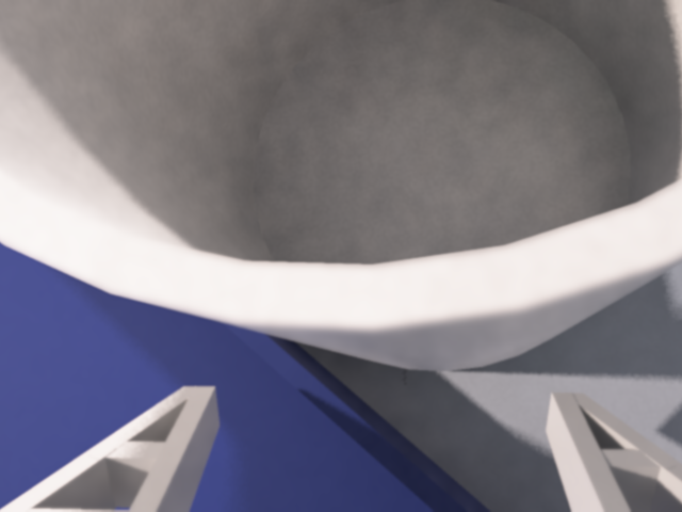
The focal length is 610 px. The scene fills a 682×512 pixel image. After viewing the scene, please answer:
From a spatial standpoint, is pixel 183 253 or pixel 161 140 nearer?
pixel 183 253

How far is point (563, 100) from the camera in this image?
0.379ft

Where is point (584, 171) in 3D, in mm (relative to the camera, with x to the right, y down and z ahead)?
(45, -16, 112)

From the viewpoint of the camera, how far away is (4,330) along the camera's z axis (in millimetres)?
131

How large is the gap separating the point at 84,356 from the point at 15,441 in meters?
0.021

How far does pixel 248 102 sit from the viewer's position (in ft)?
0.392

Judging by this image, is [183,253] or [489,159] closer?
[183,253]

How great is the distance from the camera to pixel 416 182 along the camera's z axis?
0.118 m

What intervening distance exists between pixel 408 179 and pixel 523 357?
40 mm

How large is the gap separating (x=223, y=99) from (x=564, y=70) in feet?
0.213

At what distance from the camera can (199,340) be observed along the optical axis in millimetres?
122

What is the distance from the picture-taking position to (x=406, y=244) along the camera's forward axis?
116 millimetres

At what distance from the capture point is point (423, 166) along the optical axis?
4.67 inches

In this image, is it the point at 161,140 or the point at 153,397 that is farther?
the point at 153,397

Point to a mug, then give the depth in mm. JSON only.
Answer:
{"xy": [377, 153], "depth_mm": 121}

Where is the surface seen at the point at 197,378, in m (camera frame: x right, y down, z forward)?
(-0.027, 0.023, 0.120)

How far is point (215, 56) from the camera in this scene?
0.104m

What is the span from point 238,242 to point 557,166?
6.0cm
